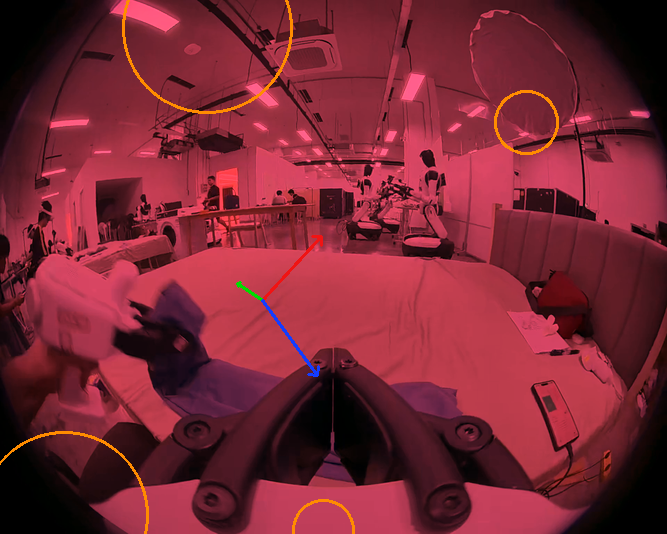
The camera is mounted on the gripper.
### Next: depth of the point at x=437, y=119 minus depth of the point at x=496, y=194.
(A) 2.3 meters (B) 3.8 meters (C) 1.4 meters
A

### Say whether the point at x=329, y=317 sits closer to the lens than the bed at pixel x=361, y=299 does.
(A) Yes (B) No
A

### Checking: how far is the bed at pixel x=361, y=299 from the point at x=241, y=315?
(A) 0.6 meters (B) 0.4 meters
B

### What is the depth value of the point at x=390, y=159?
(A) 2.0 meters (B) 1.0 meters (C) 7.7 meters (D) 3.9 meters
C

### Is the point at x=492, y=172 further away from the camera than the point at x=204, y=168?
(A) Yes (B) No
B

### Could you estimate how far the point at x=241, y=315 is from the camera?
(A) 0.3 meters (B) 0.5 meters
B

